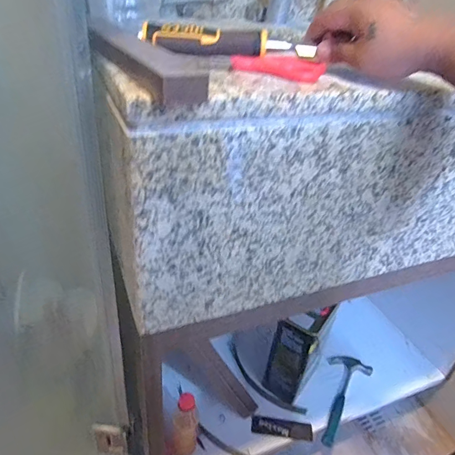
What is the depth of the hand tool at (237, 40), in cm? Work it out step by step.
Edge pixels: (137, 35), (316, 48)
Actual size parallel to the image plane ≈ 18.8 cm
Apparent size = √((316 − 137)² + (48 − 35)²) = 179 px
Focal length ≈ 380 px
Depth = focal length × actual size ÷ apparent size = 380 × 18.8 ÷ 179 = 39.9 cm
